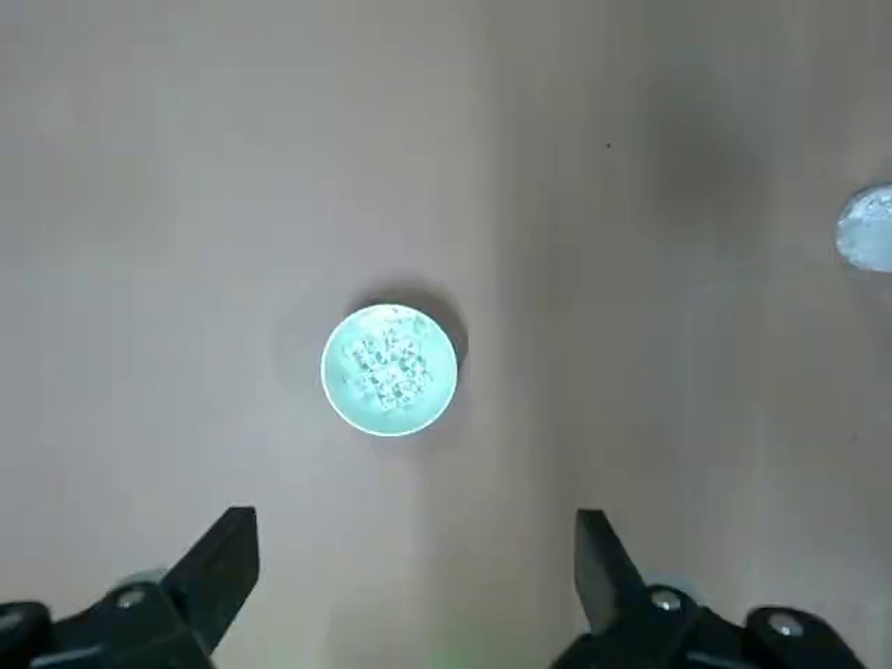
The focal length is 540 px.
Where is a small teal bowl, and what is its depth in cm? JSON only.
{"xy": [388, 356], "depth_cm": 57.1}
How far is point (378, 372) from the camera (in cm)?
57.4
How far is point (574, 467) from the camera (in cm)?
61.4
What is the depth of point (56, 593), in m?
0.625
